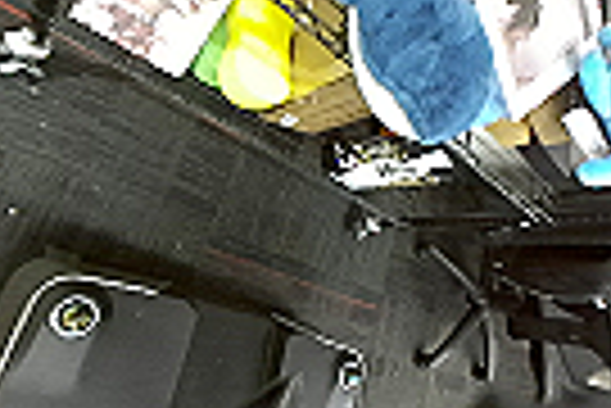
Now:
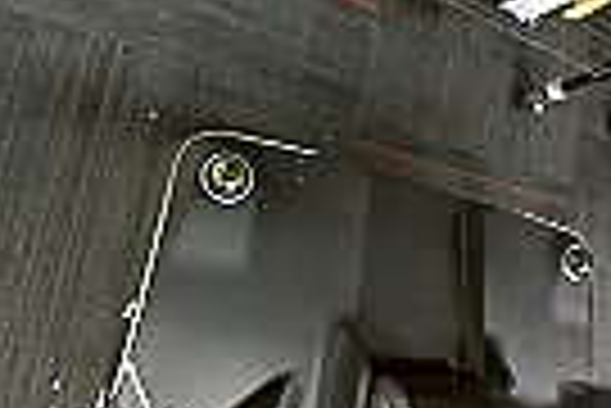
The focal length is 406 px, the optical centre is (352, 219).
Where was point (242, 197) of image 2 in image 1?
[84, 333]
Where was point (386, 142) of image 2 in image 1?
[232, 250]
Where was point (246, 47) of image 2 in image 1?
[120, 161]
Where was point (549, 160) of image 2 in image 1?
[366, 273]
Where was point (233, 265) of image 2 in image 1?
[63, 387]
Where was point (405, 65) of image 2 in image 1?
[260, 188]
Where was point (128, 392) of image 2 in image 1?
out of view
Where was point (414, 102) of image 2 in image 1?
[262, 218]
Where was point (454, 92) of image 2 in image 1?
[299, 213]
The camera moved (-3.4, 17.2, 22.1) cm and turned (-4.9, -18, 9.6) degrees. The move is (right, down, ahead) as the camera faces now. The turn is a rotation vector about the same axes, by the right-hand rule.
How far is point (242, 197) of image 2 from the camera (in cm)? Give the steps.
Match in image 1: (84, 333)
Lens distortion: small
Corrected for the turn = (84, 333) rotated by (4.9, 18, -9.6) degrees = (259, 311)
Disparity in y = 311 - 197 = 114 px
Pixels from centre = 311 - 219 = 92 px
Depth = (focal length * move down - pixels from centre * move ahead) / disparity = (406 * 17.2 - 92 * 22.1) / 114 = (6983.2 - 2033.2) / 114 = 4950 / 114 = 43.4 cm
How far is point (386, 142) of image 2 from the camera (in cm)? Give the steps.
Match in image 1: (232, 250)
Lens distortion: small
Corrected for the turn = (232, 250) rotated by (4.9, 18, -9.6) degrees = (366, 223)
Disparity in y = 223 - 142 = 81 px
Pixels from centre = 223 - 219 = 4 px
Depth = (focal length * move down - pixels from centre * move ahead) / disparity = (406 * 17.2 - 4 * 22.1) / 81 = (6983.2 - 88.4) / 81 = 6894.8 / 81 = 85.1 cm
